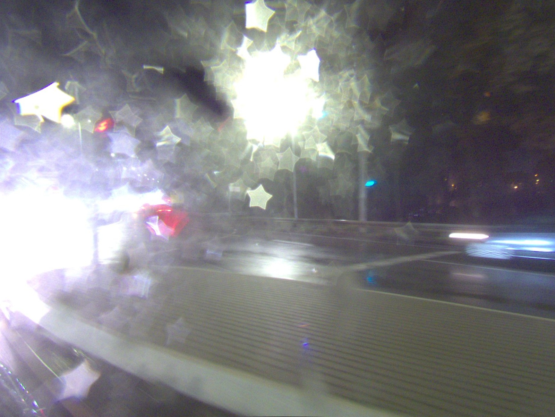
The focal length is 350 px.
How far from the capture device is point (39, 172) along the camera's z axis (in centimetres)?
2489

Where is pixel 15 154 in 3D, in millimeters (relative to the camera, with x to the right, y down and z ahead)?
(-17930, -3569, 24072)

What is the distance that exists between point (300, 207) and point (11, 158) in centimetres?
2063

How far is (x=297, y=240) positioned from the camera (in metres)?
15.1

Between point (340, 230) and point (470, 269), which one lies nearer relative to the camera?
point (470, 269)

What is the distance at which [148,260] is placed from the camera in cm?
994

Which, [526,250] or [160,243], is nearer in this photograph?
[526,250]

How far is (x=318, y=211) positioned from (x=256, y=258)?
711 inches

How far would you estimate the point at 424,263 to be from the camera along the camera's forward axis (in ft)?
27.9

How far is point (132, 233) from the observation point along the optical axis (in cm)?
2085

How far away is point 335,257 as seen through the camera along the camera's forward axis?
32.5 ft

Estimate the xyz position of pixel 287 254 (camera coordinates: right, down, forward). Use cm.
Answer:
(30, 137, 1060)

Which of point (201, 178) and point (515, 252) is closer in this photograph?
point (515, 252)

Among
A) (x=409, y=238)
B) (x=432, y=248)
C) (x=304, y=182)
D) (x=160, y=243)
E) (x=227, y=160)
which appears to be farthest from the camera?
(x=227, y=160)

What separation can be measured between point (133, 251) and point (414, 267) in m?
9.27

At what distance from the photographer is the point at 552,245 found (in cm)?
786

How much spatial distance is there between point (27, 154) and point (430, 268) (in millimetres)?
27113

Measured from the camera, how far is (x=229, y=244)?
13851 millimetres

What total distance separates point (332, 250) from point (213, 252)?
400 cm

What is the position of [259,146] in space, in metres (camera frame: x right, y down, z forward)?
(-2.00, -6.96, 40.05)

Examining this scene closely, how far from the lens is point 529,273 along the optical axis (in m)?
8.13

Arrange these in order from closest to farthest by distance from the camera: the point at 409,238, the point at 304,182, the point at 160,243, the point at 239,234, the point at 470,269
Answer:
1. the point at 470,269
2. the point at 409,238
3. the point at 160,243
4. the point at 239,234
5. the point at 304,182

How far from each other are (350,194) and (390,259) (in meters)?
13.0
